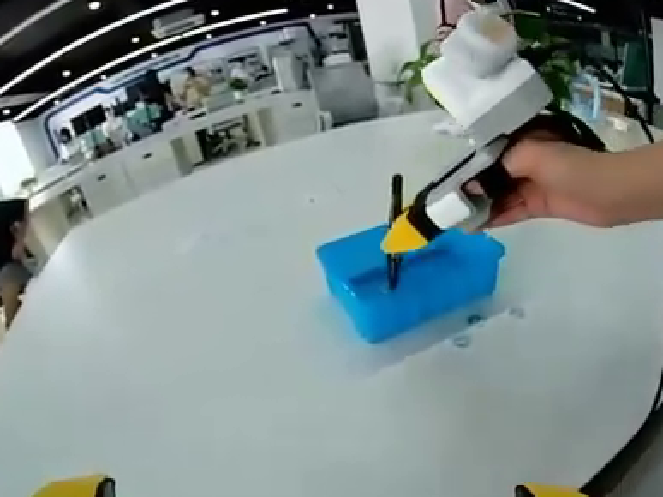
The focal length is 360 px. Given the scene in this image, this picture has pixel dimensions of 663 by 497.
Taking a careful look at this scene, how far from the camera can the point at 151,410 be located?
303 mm

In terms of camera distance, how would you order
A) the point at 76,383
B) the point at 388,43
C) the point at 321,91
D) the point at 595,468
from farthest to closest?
1. the point at 388,43
2. the point at 321,91
3. the point at 76,383
4. the point at 595,468

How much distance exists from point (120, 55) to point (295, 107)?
158.69 inches

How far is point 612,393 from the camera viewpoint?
225mm

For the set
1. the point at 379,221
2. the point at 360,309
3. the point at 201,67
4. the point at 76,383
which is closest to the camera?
the point at 360,309

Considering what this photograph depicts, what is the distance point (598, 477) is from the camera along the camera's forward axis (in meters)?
0.169

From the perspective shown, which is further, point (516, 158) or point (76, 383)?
point (76, 383)

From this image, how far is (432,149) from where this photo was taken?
826 millimetres

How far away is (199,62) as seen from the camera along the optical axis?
4773mm

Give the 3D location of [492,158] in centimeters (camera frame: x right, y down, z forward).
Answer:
(10.1, -6.0, 21.0)

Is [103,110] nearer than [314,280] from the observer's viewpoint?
No

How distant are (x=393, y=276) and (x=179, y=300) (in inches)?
11.80

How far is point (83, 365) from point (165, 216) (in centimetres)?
46.1

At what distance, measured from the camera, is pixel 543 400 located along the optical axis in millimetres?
241

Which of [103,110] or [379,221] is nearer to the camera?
[379,221]

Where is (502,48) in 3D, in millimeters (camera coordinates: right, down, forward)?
(99, -120, 171)

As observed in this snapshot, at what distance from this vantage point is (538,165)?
204 mm

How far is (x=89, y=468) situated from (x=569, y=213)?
1.549ft

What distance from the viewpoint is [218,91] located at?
14.827 feet

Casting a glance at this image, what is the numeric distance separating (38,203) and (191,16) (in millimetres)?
3526

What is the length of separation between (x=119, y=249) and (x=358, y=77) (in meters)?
2.303

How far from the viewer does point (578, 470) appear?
18.0 centimetres

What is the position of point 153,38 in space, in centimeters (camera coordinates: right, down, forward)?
(-256.2, -327.7, 430.1)
